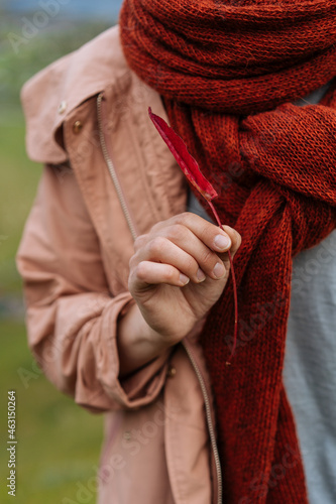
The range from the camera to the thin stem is 99.2 cm.
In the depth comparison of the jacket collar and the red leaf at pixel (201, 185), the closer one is the red leaf.
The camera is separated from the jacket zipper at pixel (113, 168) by 114.3 cm.
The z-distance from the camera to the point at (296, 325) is 111.7 cm.
